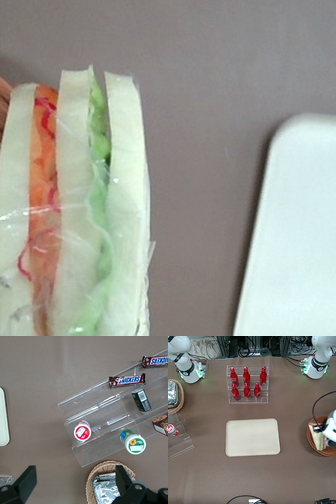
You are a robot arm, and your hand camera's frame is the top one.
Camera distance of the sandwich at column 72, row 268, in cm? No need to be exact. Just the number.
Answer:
12
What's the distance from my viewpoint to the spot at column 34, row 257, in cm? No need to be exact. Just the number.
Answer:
12
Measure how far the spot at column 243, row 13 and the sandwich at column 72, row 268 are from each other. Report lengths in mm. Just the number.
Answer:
358
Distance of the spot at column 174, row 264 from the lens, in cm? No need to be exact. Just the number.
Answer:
46
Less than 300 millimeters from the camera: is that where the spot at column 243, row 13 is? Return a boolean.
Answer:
false
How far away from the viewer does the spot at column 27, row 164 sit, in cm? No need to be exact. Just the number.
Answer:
13
